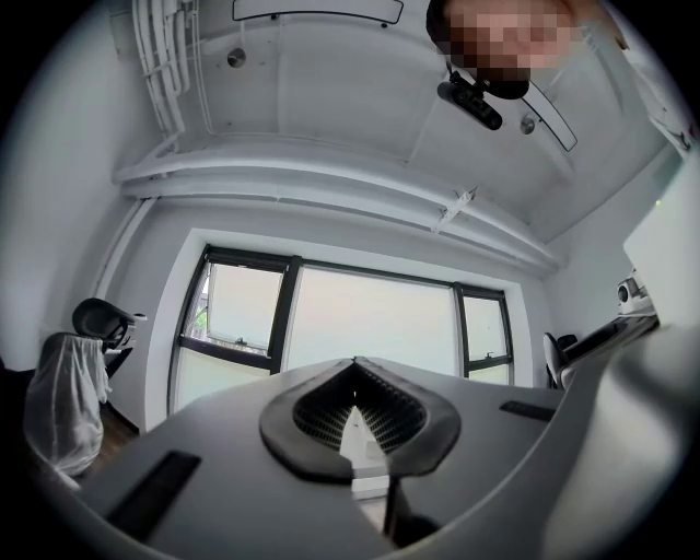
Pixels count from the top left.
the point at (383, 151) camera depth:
5.6 feet
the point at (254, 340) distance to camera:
4.3 feet
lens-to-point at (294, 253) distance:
4.4 feet
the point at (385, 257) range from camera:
4.2 feet
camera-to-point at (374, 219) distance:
4.1 feet
